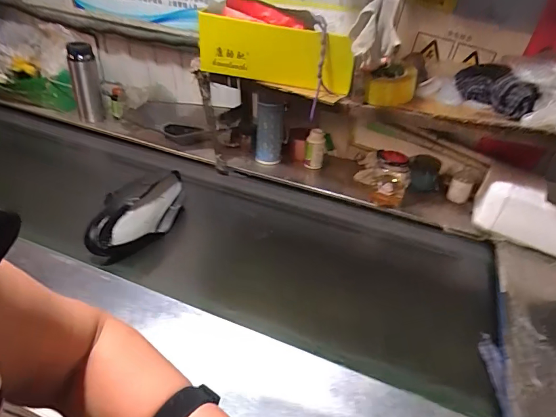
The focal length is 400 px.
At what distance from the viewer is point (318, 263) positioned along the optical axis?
0.84 m

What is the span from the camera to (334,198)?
1017 mm

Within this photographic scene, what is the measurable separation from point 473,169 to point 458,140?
0.279 feet

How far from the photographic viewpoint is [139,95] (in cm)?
118.1

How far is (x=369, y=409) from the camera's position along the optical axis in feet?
1.72

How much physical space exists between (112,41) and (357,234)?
3.149 feet

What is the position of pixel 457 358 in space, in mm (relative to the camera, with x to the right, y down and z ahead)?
(299, 250, 648)

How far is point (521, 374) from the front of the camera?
0.59 metres

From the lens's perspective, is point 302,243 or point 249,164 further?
point 249,164

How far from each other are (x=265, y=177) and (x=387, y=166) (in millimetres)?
325

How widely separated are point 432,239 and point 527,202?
0.21 metres

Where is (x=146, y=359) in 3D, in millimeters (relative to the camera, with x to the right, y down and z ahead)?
(-110, 128, 343)

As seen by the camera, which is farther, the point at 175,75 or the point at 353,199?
the point at 175,75

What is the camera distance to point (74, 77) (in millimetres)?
1179

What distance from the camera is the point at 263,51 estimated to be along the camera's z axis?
86.0 cm

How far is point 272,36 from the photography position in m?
0.81

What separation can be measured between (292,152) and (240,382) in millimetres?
699

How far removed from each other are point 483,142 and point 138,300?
2.917 feet

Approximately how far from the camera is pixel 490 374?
60.2cm

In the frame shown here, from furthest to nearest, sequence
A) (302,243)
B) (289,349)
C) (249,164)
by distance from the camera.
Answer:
(249,164)
(302,243)
(289,349)

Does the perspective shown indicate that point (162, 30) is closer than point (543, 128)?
No

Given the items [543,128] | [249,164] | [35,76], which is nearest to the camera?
[543,128]

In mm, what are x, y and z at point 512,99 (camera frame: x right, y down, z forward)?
(464, -216, 764)
